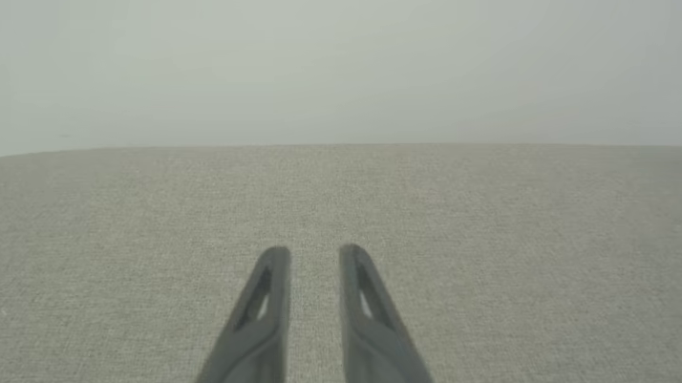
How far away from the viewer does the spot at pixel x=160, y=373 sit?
About 0.224 m
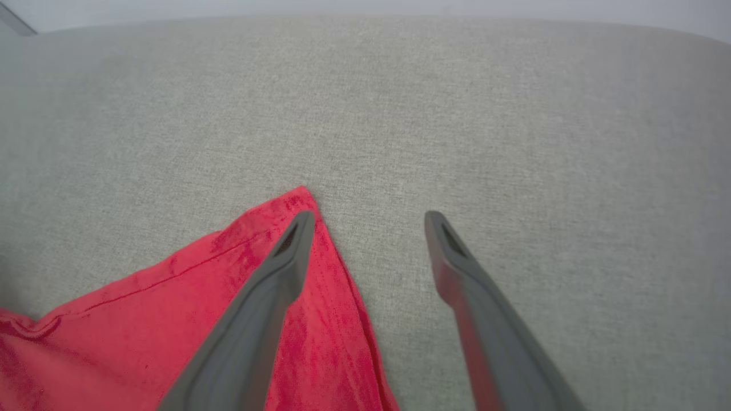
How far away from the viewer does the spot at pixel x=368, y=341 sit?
About 0.156 m
